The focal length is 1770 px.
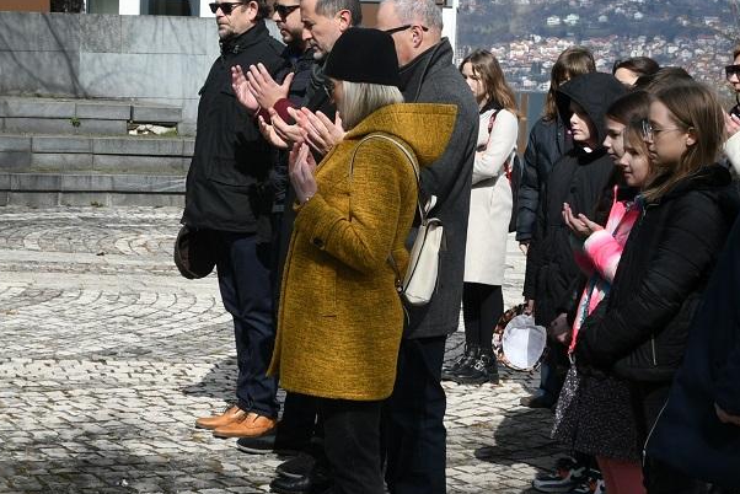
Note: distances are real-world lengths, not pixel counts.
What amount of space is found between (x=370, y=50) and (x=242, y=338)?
9.92 ft

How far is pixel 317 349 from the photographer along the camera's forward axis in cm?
534

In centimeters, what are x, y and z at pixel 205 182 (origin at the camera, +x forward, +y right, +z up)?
(796, -74, 29)

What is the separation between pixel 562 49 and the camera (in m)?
9.26

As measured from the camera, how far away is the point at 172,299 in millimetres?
12458

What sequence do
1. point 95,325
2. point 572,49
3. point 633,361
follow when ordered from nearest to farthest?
point 633,361 < point 572,49 < point 95,325

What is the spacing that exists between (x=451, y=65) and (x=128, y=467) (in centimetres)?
235

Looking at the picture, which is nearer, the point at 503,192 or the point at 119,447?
the point at 119,447

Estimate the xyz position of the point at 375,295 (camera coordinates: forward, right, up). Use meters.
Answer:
(5.36, 0.02, -0.15)

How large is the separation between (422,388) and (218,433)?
7.46 feet

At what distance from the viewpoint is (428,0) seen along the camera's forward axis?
6.12 meters

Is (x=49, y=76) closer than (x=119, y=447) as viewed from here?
No

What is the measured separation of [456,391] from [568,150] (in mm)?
1794

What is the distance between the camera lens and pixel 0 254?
14219 mm

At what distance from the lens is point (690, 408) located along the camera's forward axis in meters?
5.10

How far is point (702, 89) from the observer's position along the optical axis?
5463mm

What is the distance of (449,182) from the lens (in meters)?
5.95

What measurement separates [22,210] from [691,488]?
43.1 ft

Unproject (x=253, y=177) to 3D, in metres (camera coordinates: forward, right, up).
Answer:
(7.90, -0.52, 0.31)

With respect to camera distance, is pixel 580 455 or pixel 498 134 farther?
pixel 498 134

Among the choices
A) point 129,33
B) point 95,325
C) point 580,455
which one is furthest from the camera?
point 129,33

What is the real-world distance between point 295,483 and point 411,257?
1.77 metres

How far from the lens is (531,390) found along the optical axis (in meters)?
9.62
